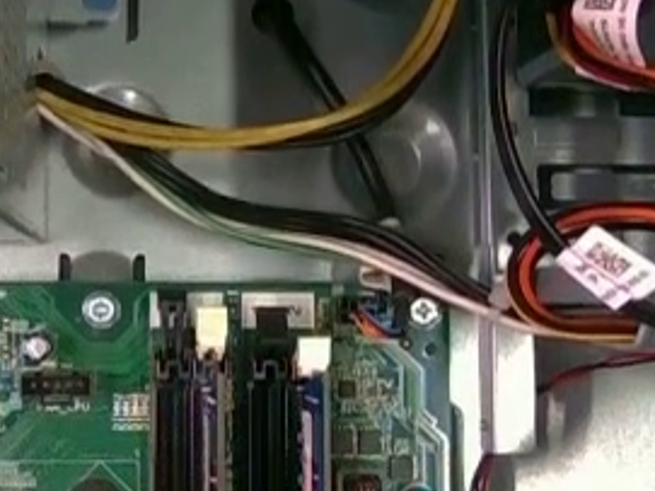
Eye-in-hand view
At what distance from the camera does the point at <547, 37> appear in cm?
21.6 centimeters
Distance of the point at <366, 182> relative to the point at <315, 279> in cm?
2.7 centimeters
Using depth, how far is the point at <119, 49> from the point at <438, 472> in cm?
12.3 centimeters
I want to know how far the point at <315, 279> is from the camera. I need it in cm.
22.6 centimeters
